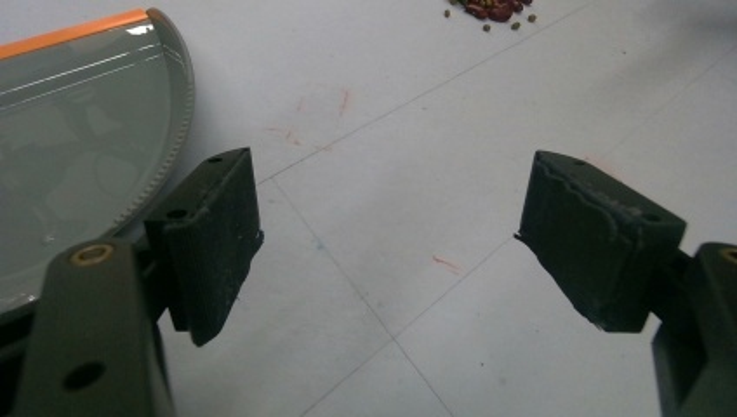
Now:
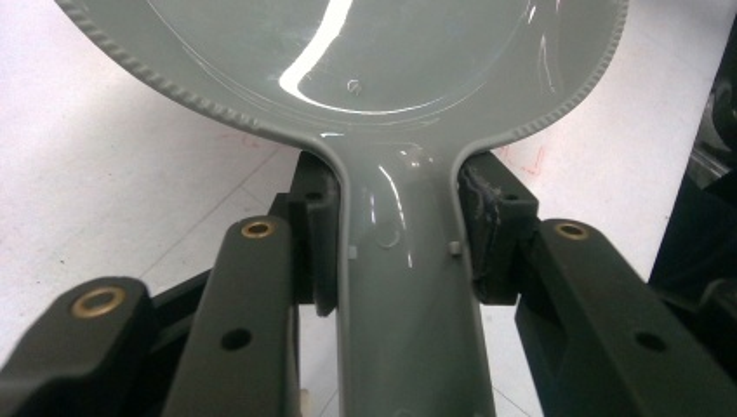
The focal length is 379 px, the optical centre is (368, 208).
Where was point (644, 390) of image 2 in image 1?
on the gripper
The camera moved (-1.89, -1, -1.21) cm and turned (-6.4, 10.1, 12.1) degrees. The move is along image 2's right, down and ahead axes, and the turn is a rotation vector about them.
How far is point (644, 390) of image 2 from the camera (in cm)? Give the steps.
Match in image 1: it moves with the camera, so can't triangulate
Estimated depth: about 4.7 cm
